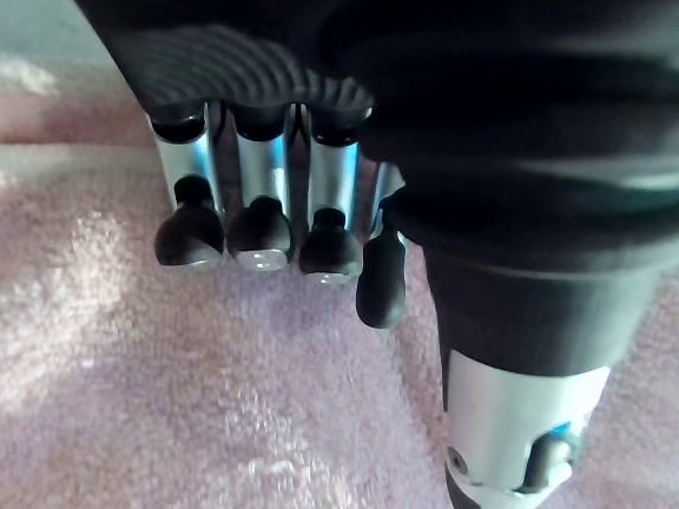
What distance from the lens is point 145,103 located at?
0.09 metres

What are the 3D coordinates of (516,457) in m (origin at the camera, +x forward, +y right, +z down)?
(0.070, 0.036, 0.041)

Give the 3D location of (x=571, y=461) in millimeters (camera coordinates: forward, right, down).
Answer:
(71, 48, 43)

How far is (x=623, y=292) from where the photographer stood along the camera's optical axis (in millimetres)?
55

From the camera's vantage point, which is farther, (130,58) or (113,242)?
(113,242)

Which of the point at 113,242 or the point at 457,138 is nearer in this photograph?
the point at 457,138

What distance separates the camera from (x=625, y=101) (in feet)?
0.15

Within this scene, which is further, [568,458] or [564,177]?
[568,458]

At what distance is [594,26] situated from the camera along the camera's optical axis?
0.136 ft

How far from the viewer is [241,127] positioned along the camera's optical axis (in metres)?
0.11

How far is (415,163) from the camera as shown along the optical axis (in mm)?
58

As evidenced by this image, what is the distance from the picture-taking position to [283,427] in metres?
0.11

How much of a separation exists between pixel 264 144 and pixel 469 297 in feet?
0.26

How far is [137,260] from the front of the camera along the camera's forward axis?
0.378ft

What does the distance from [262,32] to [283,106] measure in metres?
0.04

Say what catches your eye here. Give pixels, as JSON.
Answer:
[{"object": "cloth", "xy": [131, 424]}]
